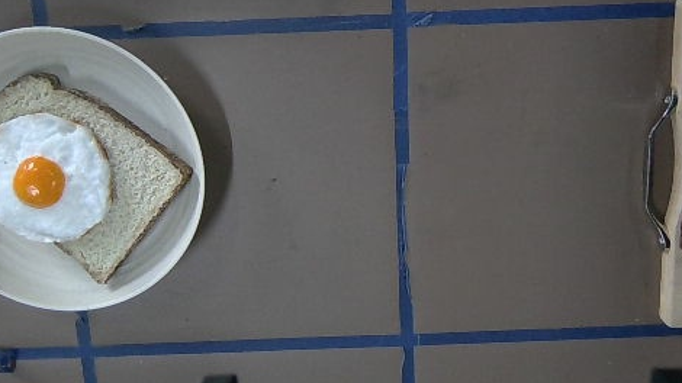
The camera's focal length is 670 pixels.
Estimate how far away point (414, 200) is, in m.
0.488
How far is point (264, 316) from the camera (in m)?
0.507
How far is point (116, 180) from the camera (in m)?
0.465
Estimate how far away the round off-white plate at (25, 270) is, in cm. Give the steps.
Physical span ~ 19.8 cm
Edge pixels: (63, 29), (63, 309)
Apparent span = 309 - 29 = 280 px
Depth = focal length * physical span / apparent span = 670 * 19.8 / 280 = 47.4 cm
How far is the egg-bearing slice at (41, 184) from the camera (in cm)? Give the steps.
Physical span ~ 8.8 cm
Edge pixels: (41, 113), (41, 240)
Apparent span = 240 - 113 = 127 px
Depth = focal length * physical span / apparent span = 670 * 8.8 / 127 = 46.4 cm
